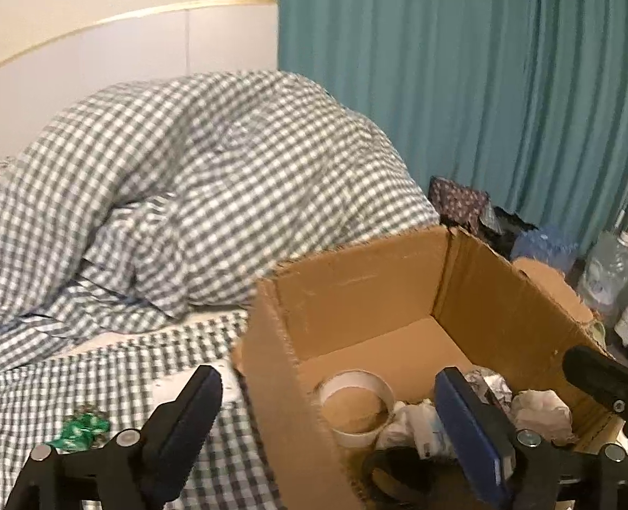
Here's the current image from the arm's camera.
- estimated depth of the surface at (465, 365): 14.8 inches
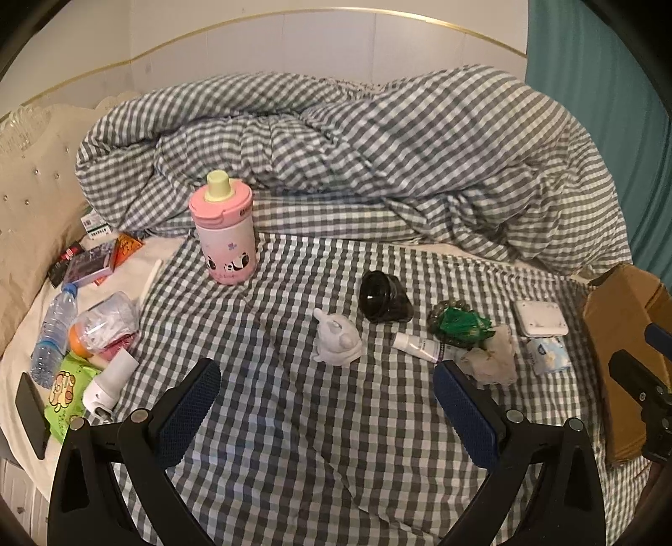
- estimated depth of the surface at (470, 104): 9.7 inches
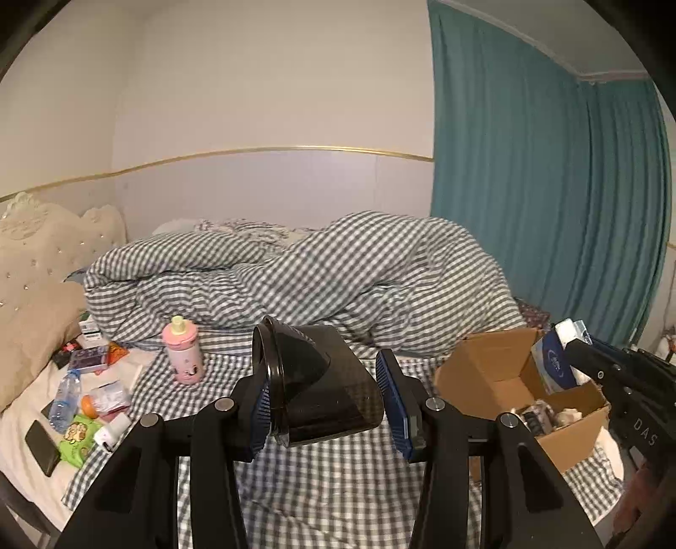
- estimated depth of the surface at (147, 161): 47.1 inches
